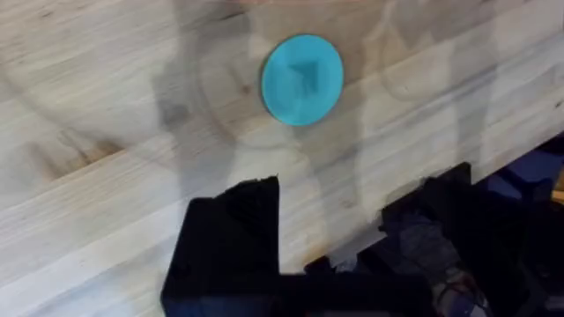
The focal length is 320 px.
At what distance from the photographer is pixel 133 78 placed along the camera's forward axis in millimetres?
345

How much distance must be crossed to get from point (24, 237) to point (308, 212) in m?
0.367

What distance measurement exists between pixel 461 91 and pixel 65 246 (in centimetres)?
62.0

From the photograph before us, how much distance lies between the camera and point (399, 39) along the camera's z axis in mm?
451

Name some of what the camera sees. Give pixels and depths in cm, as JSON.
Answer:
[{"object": "teal plate", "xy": [302, 79], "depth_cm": 41.2}]

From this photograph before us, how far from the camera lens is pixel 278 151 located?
0.446 m

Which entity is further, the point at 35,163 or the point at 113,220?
the point at 113,220

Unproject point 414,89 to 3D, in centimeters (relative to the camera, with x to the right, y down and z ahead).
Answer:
(20.8, -11.2, 49.5)

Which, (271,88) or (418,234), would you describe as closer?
(271,88)

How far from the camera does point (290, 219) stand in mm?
501

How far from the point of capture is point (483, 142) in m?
0.604

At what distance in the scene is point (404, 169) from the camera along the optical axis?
1.813 ft

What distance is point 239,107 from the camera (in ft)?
1.315

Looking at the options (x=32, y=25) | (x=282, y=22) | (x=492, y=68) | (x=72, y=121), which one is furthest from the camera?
(x=492, y=68)

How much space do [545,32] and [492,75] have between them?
0.127 meters

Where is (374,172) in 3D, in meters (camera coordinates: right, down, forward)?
(0.156, 0.017, 0.529)

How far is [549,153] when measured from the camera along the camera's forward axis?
1110 mm

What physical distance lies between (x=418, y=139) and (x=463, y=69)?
0.430ft
